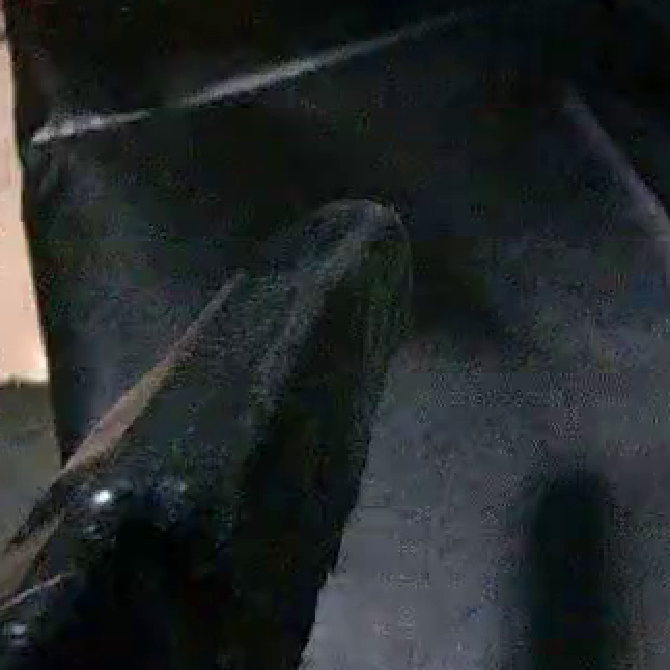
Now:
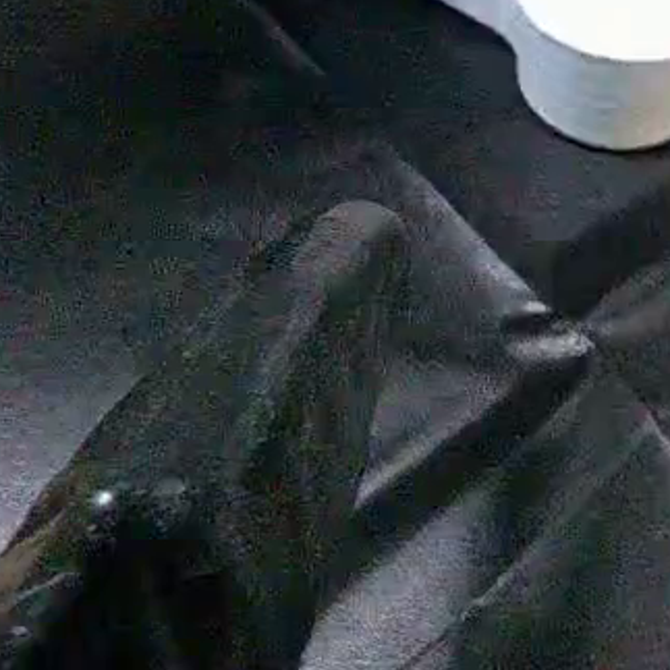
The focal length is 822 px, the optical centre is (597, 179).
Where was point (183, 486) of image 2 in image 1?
on the gripper
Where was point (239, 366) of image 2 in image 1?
on the gripper
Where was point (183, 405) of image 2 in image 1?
on the gripper
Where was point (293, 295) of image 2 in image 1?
on the gripper
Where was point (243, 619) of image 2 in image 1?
on the gripper
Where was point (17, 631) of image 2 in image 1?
on the gripper
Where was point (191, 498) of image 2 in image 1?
on the gripper
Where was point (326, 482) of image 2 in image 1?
on the gripper
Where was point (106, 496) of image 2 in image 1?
on the gripper
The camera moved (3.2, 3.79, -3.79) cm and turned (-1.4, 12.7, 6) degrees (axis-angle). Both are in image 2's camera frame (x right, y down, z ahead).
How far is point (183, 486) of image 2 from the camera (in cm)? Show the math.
In image 1: it moves with the camera, so can't triangulate
Estimated depth ≈ 5.7 cm
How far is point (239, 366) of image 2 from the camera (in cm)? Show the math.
In image 1: it moves with the camera, so can't triangulate
Estimated depth ≈ 7.0 cm
